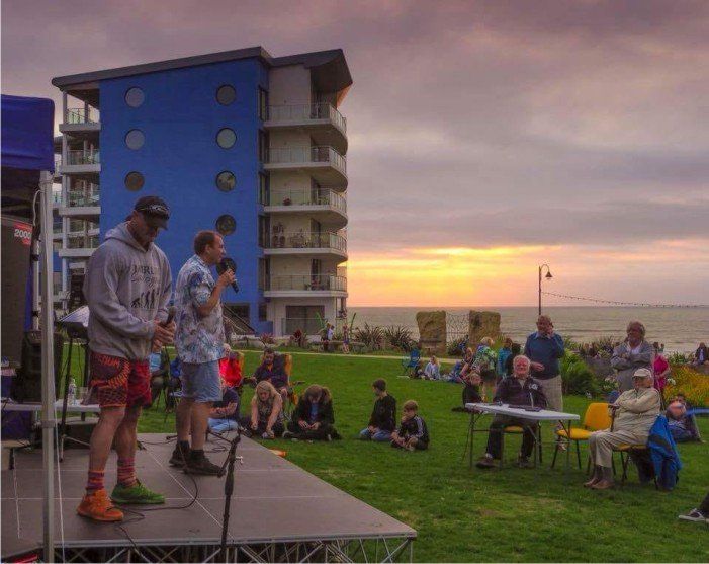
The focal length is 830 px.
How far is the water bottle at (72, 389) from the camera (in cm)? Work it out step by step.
Edge pixels: (71, 377), (70, 404)
Physical span ≈ 27.4 cm
Span in the image = √((71 − 70)² + (404 − 377)²) = 27 px
Distance from the camera = focal length × physical span ÷ span in the image = 830 × 27.4 ÷ 27 = 842.3 cm
